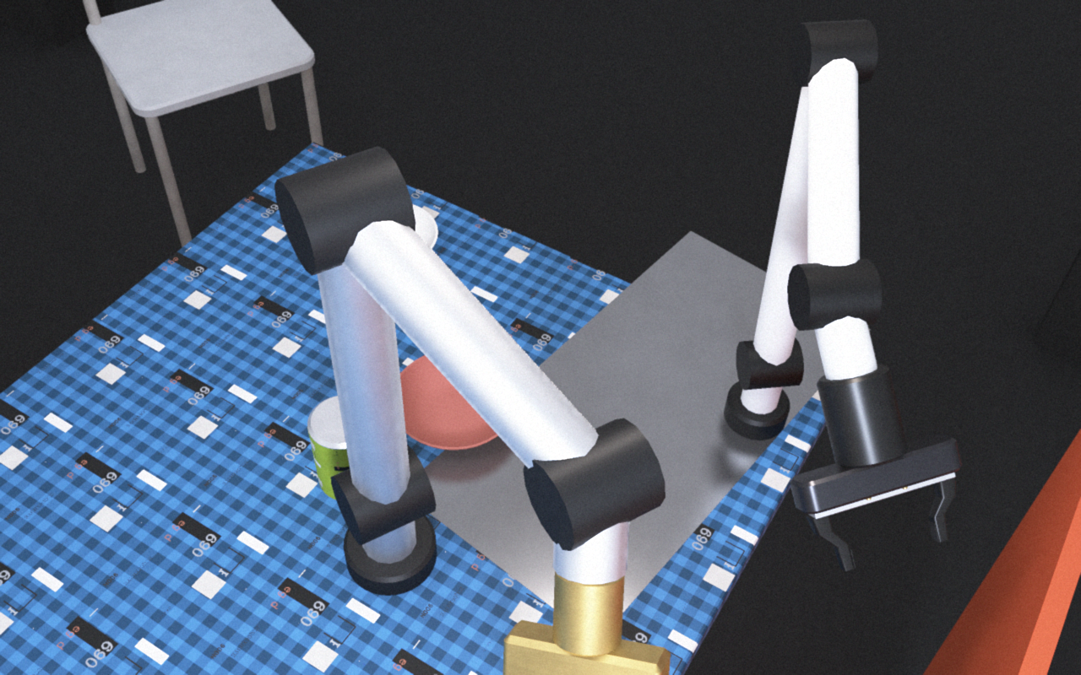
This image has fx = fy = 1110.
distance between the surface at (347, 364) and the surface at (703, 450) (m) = 0.5
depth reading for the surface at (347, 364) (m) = 0.9
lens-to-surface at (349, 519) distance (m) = 1.1
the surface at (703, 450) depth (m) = 1.3
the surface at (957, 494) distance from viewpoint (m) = 2.4
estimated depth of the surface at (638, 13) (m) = 3.6
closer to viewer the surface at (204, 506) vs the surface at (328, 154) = surface at (204, 506)
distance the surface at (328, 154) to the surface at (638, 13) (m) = 2.2
